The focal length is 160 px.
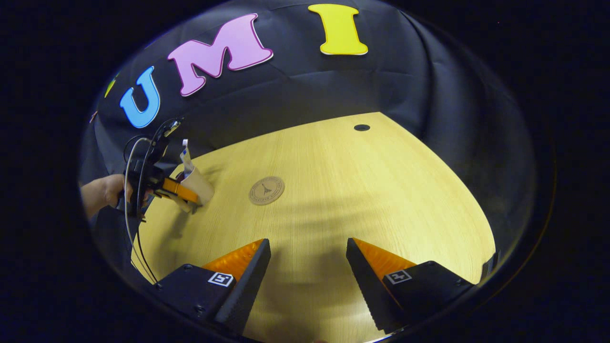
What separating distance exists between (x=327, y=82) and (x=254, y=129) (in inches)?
14.12

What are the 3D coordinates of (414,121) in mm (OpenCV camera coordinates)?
(446, -252, 477)

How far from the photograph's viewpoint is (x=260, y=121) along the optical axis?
0.56 metres

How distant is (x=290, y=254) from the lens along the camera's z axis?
0.20 m

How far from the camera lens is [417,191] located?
8.76 inches

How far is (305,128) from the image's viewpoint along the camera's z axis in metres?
0.56

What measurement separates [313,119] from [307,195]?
0.41 meters

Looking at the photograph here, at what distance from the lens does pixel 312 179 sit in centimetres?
32.7

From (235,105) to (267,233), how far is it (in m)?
0.50

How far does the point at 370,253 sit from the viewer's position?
107 millimetres

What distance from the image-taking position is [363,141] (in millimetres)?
391

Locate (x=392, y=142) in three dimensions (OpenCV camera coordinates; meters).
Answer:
(0.231, -0.100, 0.354)

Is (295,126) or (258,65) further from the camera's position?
(295,126)

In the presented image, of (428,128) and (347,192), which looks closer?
(347,192)

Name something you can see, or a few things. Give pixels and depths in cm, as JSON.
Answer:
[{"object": "coaster", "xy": [267, 190], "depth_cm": 33.6}, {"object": "cup", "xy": [198, 184], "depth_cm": 33.7}]

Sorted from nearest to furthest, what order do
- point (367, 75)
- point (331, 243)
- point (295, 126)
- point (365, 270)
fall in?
point (365, 270) < point (331, 243) < point (367, 75) < point (295, 126)

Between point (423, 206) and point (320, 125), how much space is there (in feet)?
1.51

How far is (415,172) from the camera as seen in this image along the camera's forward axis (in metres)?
0.26
